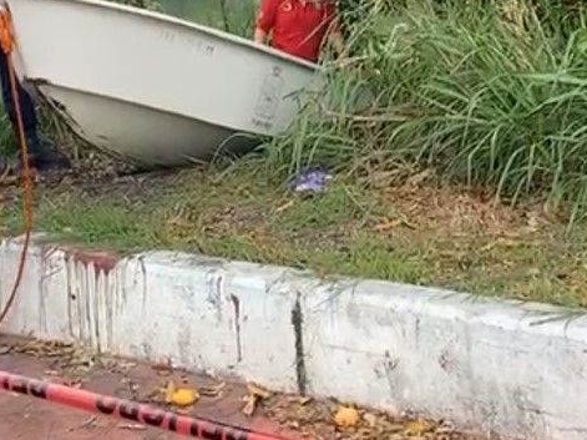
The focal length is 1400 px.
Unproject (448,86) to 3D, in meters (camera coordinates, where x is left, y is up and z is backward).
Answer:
(-0.63, 0.55, -5.75)

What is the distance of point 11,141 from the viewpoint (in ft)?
24.8

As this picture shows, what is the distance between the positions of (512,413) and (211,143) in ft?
9.21

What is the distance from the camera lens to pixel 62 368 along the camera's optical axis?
17.9 feet

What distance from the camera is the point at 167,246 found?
5.49 metres

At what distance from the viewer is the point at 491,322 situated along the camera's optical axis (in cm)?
427

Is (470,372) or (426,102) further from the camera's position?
(426,102)

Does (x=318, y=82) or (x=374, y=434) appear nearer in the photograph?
(x=374, y=434)

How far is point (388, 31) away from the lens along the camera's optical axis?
6.12m

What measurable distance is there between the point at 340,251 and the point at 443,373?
0.90m

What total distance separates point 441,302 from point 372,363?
0.33 meters

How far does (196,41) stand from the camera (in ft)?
20.6

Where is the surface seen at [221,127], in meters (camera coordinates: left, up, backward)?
(0.34, 0.43, -6.53)

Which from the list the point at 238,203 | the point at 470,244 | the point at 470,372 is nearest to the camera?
the point at 470,372

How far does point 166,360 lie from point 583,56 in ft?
6.55

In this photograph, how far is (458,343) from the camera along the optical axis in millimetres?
4347

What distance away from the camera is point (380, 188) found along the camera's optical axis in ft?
19.0

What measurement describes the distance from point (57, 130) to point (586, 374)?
3964 millimetres

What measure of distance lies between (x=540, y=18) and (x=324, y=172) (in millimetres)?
1172

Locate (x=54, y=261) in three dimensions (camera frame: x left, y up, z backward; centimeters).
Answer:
(96, -16, -564)

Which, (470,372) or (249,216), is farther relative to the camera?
(249,216)

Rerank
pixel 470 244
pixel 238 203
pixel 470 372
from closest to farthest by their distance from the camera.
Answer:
1. pixel 470 372
2. pixel 470 244
3. pixel 238 203

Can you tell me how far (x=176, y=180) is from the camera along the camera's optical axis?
6.65m
